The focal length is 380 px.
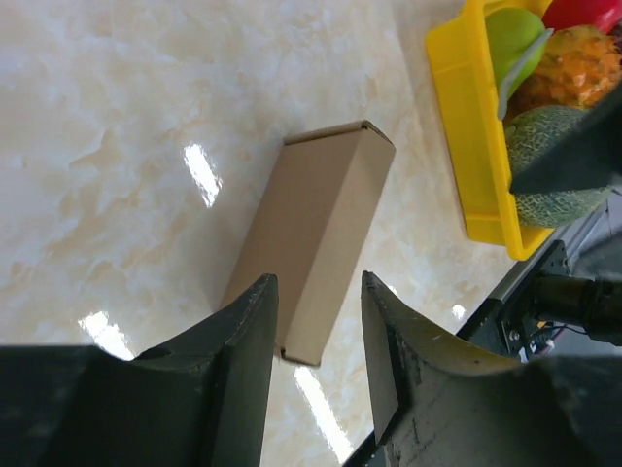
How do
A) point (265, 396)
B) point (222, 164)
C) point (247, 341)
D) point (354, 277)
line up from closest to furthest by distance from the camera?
point (247, 341) → point (265, 396) → point (222, 164) → point (354, 277)

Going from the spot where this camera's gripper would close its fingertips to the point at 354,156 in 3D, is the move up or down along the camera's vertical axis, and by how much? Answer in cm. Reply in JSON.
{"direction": "up", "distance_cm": 6.1}

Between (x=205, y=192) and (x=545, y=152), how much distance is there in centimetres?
20.6

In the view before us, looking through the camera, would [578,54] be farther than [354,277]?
Yes

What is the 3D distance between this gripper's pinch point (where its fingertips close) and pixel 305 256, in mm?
52

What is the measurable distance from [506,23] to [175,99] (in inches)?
12.11

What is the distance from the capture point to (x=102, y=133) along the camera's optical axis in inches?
7.94

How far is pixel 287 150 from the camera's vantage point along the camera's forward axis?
0.861 feet

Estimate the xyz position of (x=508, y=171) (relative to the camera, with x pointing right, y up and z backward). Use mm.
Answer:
(176, 57, -344)

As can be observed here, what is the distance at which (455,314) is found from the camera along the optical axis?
0.418 m

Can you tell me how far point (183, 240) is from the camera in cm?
23.2

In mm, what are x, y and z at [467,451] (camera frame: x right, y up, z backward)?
(21, -29, -51)

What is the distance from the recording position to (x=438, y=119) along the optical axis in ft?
1.236

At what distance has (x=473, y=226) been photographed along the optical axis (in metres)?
0.404

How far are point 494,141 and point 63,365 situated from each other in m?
0.363

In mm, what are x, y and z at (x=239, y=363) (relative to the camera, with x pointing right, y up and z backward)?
(-16, -28, -81)

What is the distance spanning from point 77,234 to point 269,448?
20.1 cm

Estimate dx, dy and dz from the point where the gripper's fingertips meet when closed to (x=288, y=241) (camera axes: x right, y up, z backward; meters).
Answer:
(-0.017, 0.015, -0.068)

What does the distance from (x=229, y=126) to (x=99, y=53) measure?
7.9 centimetres

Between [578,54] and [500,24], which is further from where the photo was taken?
[578,54]

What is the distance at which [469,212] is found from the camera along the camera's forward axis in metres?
0.399

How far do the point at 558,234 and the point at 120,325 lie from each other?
598 millimetres

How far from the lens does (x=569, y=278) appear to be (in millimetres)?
488

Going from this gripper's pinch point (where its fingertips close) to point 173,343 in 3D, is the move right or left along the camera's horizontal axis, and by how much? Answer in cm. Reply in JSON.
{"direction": "left", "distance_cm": 3.2}

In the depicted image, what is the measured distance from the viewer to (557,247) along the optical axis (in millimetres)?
551

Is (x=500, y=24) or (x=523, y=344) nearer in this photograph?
(x=500, y=24)

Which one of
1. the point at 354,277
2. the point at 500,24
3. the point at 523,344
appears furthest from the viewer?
the point at 523,344
